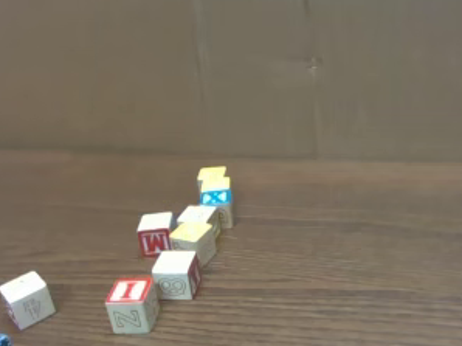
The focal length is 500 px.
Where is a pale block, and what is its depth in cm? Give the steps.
Pixel: (132, 298)
Opposite edges: (132, 278), (132, 332)
Apparent size = 332 − 278 = 54 px
Actual size ≈ 4.1 cm
Distance = focal length × actual size ÷ apparent size = 500 × 4.1 ÷ 54 = 38.0 cm
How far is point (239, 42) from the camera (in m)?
0.62
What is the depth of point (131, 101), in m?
0.72
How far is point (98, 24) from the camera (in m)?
0.68
